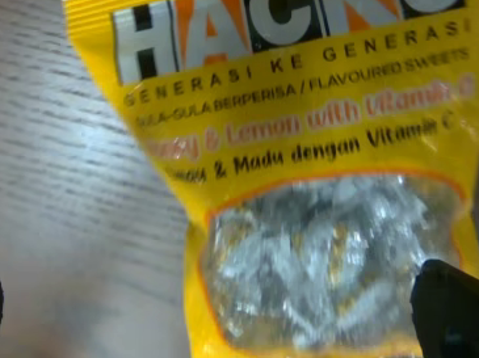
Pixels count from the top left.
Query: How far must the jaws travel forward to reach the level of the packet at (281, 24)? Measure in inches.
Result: 1.4 inches
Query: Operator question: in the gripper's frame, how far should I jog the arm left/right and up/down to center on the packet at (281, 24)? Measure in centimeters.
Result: 1.9 centimeters right, 5.3 centimeters up
